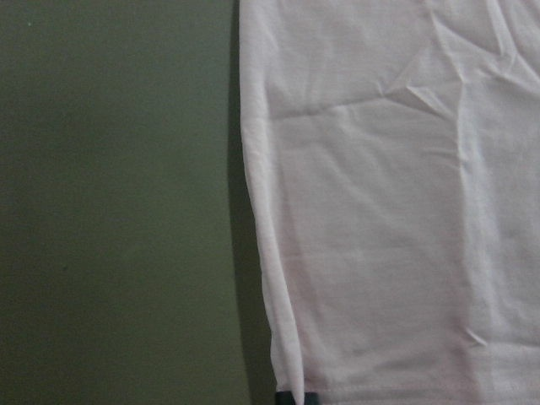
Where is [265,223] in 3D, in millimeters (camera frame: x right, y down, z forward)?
(-2, 8, 167)

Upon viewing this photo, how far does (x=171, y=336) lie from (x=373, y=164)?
0.113 metres

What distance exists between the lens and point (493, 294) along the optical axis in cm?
17.5

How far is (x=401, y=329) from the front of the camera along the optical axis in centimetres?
16.9

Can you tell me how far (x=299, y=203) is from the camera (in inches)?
6.68

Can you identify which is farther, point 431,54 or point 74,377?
point 431,54

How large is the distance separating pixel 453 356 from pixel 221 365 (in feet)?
0.329

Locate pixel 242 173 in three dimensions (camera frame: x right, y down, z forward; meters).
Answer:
(-0.012, -0.013, 0.168)

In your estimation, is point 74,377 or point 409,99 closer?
point 74,377

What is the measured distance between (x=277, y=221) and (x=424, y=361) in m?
0.088

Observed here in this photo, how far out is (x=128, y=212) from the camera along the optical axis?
6.34 inches

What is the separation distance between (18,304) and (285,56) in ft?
0.493

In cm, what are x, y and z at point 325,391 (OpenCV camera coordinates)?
(2.3, 7.7, 16.3)

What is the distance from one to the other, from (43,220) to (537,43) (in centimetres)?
24.0

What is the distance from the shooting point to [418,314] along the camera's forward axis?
0.560 feet

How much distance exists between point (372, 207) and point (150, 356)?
0.111 meters

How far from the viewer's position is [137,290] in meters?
0.158

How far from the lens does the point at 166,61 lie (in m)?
0.169

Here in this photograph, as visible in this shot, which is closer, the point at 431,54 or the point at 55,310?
the point at 55,310

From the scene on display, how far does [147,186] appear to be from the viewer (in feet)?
0.535

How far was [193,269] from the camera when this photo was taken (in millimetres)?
162
